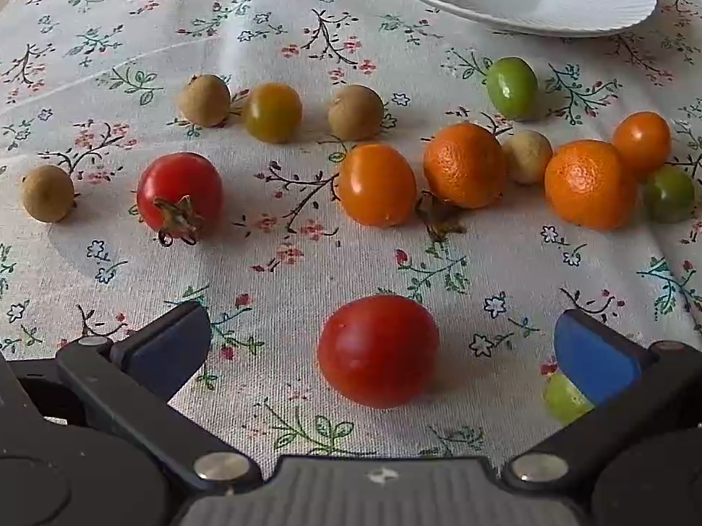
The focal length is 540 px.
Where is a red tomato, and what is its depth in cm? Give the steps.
Pixel: (377, 350)
Opposite edges: (318, 341), (436, 359)
Span in pixels = sqrt((436 - 318)^2 + (359 - 341)^2) = 119 px
Actual span ≈ 3.8 cm
Distance = focal length * actual span / span in pixels = 540 * 3.8 / 119 = 17.2 cm
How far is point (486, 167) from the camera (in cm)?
21.8
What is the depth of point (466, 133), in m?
0.221
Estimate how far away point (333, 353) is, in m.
0.162
